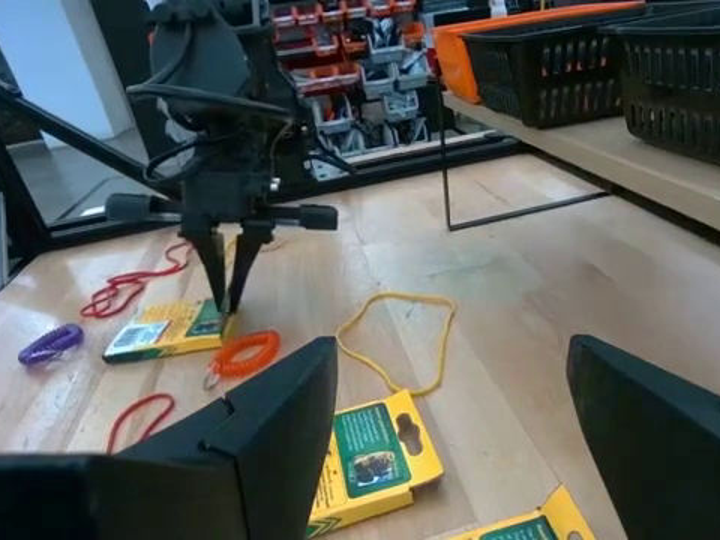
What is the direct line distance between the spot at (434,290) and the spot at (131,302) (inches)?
12 in.

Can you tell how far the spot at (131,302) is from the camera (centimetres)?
52 cm.

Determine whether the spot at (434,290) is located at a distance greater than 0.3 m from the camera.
Yes.

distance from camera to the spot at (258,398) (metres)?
0.08 m.

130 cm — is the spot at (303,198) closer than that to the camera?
Yes.

